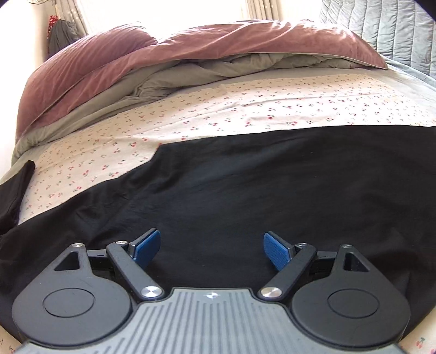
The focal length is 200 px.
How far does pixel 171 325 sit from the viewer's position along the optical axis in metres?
0.045

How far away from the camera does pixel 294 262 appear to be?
0.080m

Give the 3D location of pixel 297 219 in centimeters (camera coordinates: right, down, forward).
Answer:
(7.8, 3.0, 17.1)

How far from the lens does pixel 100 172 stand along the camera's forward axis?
1.028ft

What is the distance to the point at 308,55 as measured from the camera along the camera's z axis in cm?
54.4

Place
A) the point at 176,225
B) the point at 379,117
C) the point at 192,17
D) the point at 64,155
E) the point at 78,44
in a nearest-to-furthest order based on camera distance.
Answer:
the point at 176,225
the point at 379,117
the point at 64,155
the point at 78,44
the point at 192,17

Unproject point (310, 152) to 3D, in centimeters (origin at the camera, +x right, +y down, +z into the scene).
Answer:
(12.1, -4.1, 22.7)

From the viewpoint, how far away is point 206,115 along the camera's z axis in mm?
372

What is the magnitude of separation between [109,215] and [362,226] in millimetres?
271

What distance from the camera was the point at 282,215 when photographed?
6.97 inches

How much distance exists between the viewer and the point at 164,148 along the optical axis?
283mm

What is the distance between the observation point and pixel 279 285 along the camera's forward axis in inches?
2.49

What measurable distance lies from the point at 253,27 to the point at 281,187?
0.627 m

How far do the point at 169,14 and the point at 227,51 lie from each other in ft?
6.583

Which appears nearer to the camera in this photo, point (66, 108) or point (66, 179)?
point (66, 179)

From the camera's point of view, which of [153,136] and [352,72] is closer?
[153,136]

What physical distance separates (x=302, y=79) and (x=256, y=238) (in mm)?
532
